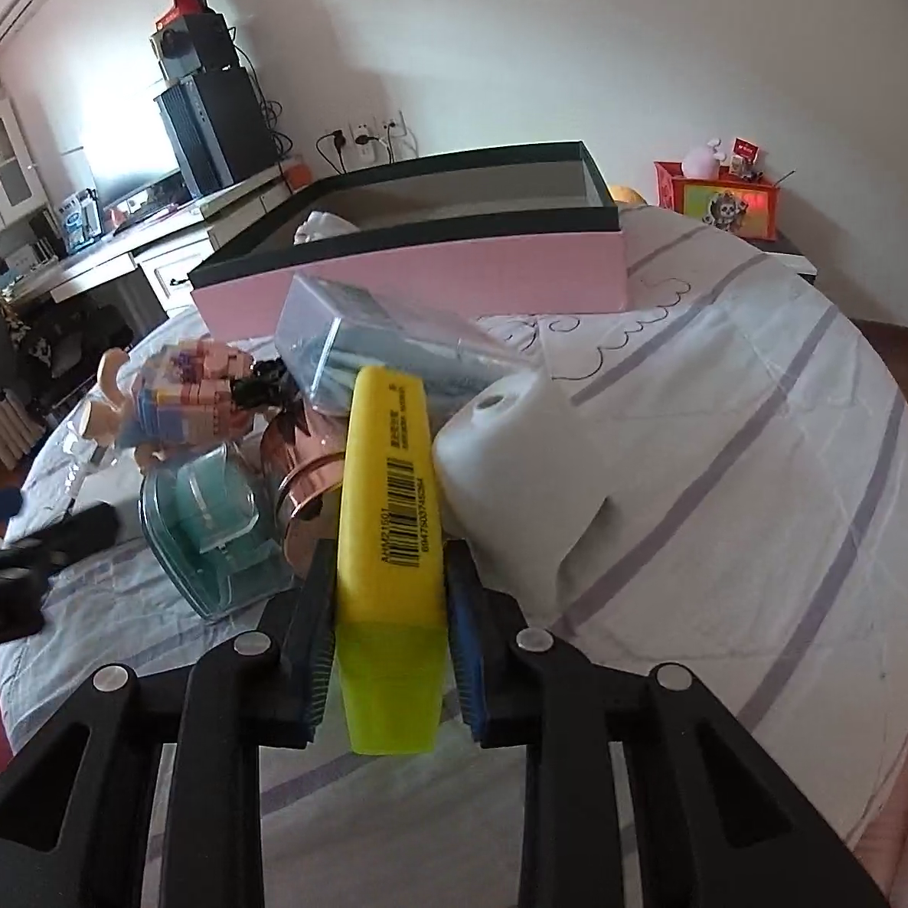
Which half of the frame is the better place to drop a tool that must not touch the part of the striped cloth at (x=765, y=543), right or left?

left

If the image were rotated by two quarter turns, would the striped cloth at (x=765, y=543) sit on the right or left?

left

